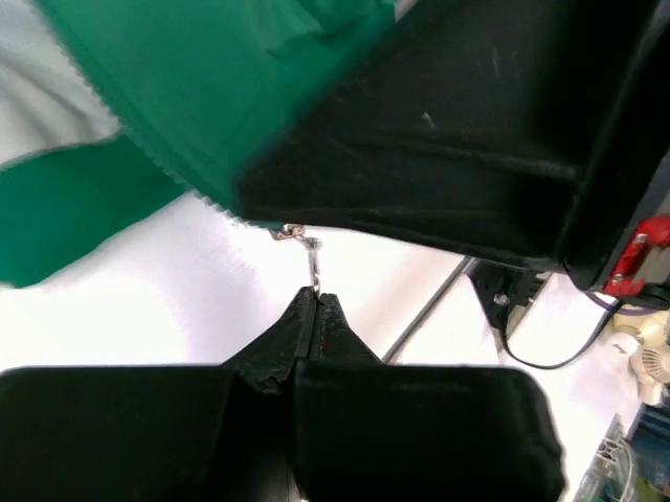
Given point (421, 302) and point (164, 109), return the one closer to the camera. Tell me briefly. Point (164, 109).
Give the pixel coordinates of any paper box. The camera can't see the paper box from here.
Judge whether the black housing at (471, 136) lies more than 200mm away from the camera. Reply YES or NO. NO
